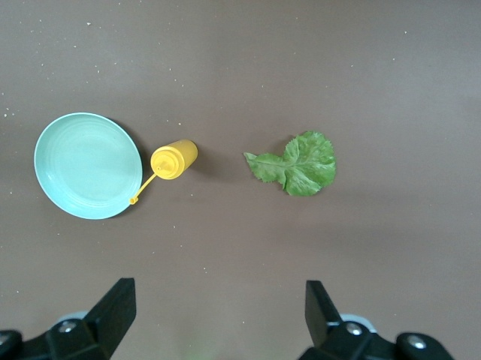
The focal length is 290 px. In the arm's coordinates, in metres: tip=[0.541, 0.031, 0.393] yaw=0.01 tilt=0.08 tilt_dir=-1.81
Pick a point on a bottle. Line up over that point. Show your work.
Bottle: at (172, 161)
Where the gripper would land: (238, 172)
Gap right in the picture ≈ -0.086 m
Gap up in the picture ≈ 0.041 m
Picture right, in the arm's axes = (cos(yaw), sin(yaw)) = (cos(0.01), sin(0.01)) = (1.000, 0.010)
Picture up, in the arm's axes = (-sin(yaw), cos(yaw)) = (-0.010, 1.000)
Move = gap right * picture right + gap up * picture up = -0.086 * (1.000, 0.010) + 0.041 * (-0.010, 1.000) = (-0.086, 0.040) m
Goal = tip + move = (0.541, 0.031) + (-0.086, 0.040) = (0.455, 0.071) m
Distance to move = sqrt((-0.086)^2 + 0.040^2) = 0.095 m
Lined up before the move (within 0.02 m)? 0.095 >= 0.02, so no
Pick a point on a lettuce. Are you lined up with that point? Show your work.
Lettuce: at (295, 164)
Where the gripper would land: (238, 172)
Gap right in the picture ≈ 0.105 m
Gap up in the picture ≈ 0.016 m
Picture right, in the arm's axes = (cos(yaw), sin(yaw)) = (cos(0.01), sin(0.01)) = (1.000, 0.010)
Picture up, in the arm's axes = (-sin(yaw), cos(yaw)) = (-0.010, 1.000)
Move = gap right * picture right + gap up * picture up = 0.105 * (1.000, 0.010) + 0.016 * (-0.010, 1.000) = (0.105, 0.017) m
Goal = tip + move = (0.541, 0.031) + (0.105, 0.017) = (0.646, 0.048) m
Distance to move = sqrt(0.105^2 + 0.017^2) = 0.106 m
Lined up (within 0.02 m)? 0.106 >= 0.02, so no
